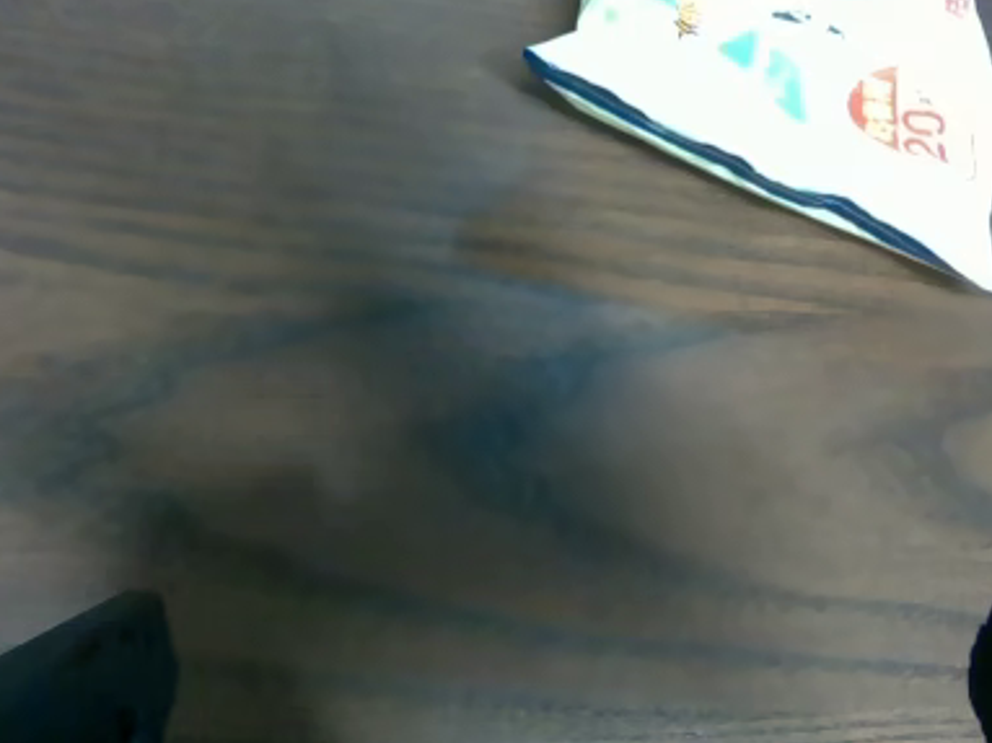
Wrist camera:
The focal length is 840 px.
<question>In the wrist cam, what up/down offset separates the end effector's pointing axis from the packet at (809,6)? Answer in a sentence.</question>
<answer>To line the gripper up with the packet in its own frame, it must move 5.5 cm up.</answer>
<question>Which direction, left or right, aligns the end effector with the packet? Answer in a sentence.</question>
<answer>Relative to the gripper, the packet is on the right.</answer>
